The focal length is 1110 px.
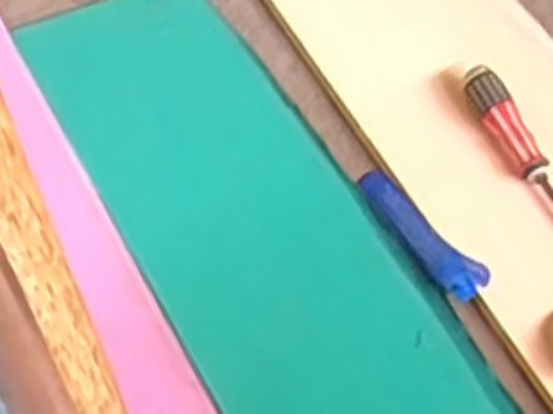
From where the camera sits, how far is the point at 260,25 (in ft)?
2.990

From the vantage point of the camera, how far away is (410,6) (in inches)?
35.31

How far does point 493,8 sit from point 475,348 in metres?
0.302

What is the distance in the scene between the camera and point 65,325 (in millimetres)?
459

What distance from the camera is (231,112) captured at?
2.819ft

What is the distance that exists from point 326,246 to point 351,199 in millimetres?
40

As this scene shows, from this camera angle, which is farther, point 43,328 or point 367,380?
point 367,380

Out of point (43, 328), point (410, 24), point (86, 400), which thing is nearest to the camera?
point (43, 328)

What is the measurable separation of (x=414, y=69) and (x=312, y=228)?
17.1 centimetres

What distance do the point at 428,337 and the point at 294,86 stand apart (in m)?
0.242

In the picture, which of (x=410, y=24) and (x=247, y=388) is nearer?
(x=247, y=388)

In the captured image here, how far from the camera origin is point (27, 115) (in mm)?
822

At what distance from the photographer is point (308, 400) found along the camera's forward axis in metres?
0.706

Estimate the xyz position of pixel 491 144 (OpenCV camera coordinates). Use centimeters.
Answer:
(16.0, -4.6, 82.2)

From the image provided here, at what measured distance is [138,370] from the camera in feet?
2.351

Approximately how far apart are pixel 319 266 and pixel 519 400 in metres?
0.162

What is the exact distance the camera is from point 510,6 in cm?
89.0

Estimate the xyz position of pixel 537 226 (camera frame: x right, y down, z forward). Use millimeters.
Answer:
(185, 14, 784)

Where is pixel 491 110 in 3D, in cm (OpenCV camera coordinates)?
(16.0, -7.2, 82.2)

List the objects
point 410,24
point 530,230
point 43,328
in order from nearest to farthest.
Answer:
point 43,328
point 530,230
point 410,24

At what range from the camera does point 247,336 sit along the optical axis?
0.747 meters

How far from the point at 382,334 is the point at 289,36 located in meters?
0.288

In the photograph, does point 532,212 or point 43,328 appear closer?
point 43,328
